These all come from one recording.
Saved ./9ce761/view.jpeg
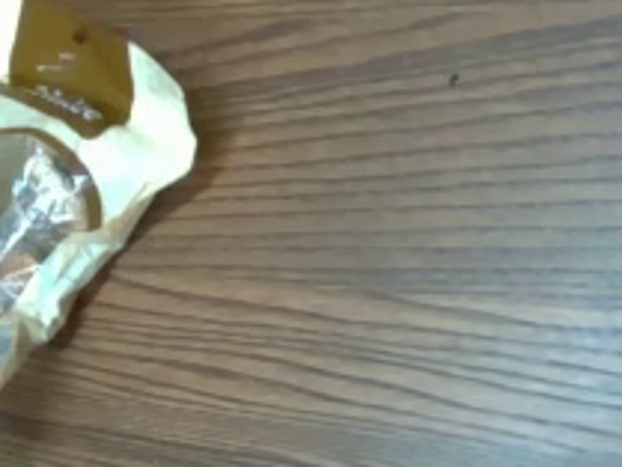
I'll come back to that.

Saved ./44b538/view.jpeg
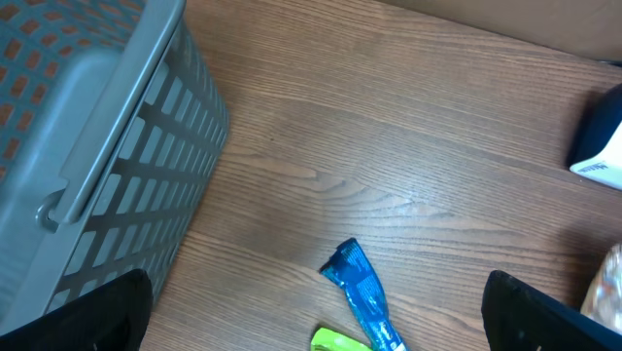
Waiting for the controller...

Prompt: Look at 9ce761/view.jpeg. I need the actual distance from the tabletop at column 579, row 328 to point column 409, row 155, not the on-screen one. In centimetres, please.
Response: About 9.8 cm.

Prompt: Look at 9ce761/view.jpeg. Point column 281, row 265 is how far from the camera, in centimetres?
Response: About 42.0 cm.

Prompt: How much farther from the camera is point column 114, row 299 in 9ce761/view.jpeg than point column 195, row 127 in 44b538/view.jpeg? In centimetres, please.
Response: 15.1 cm.

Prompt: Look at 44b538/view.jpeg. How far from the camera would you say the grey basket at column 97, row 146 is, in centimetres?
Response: About 14.8 cm.

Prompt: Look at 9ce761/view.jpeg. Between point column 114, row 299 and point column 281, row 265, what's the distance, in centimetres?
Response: About 8.5 cm.

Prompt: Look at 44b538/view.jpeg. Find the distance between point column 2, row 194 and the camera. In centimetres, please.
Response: About 39.9 cm.

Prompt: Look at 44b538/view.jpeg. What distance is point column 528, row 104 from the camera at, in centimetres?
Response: About 42.7 cm.

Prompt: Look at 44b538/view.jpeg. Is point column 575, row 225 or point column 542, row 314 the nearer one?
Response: Point column 542, row 314.

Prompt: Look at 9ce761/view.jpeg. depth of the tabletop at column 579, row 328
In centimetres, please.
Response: About 37.2 cm.

